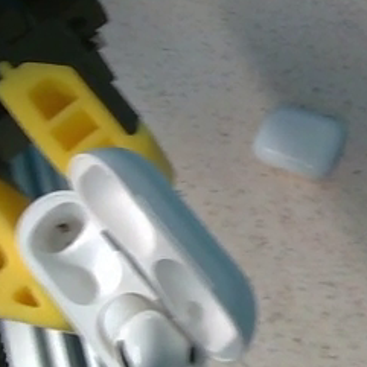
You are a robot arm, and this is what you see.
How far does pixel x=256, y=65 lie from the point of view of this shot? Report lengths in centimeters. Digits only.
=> 45.5
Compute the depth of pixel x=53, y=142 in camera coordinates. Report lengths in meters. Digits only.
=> 0.164
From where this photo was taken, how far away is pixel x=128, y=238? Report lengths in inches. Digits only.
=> 5.8
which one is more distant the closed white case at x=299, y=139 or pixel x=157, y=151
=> closed white case at x=299, y=139
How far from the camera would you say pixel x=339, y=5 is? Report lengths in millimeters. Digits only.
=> 448
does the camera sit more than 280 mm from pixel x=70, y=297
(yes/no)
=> no
